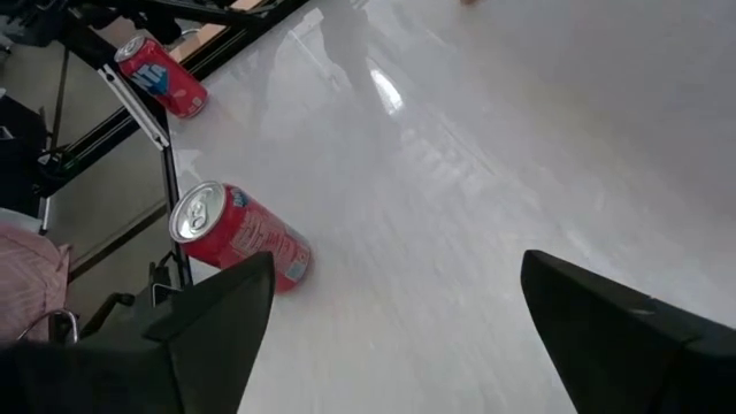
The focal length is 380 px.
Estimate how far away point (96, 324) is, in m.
1.690
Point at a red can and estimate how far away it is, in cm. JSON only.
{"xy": [146, 63], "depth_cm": 52.4}
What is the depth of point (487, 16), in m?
0.444
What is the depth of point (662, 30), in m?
0.341
